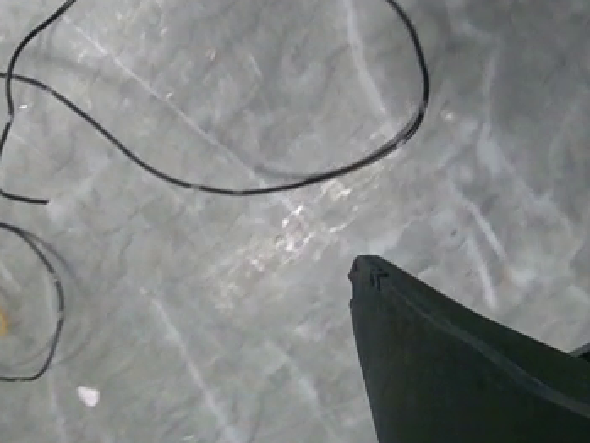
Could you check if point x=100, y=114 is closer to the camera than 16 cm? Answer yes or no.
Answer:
no
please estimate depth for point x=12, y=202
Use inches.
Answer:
Somewhere near 9 in.
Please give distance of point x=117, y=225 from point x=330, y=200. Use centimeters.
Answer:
About 7 cm apart.
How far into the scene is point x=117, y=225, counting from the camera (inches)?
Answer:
Approximately 9 in.
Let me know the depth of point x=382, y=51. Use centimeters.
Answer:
Close to 19 cm.
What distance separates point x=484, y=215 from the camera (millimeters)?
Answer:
Close to 206 mm.
